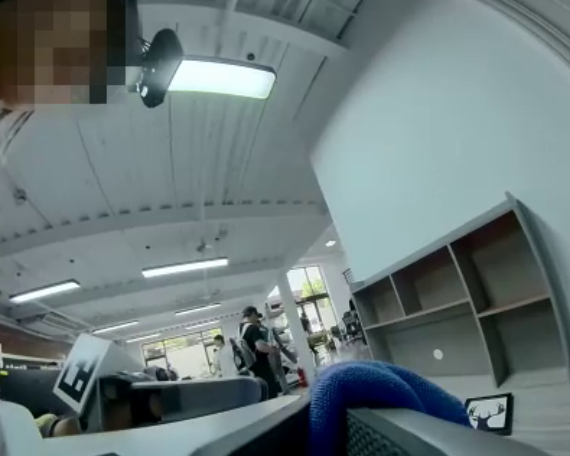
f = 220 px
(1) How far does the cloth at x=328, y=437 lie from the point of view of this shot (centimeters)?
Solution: That's 7.0 cm.
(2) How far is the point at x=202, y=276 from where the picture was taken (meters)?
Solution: Depth: 3.915 m.
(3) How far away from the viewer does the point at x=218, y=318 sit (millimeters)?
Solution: Close to 4588 mm.
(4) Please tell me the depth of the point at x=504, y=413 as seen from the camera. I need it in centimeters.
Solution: 24.9 cm, roughly.
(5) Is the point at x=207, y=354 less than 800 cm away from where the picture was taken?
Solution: Yes.
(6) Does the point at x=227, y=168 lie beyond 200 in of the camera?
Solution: No.
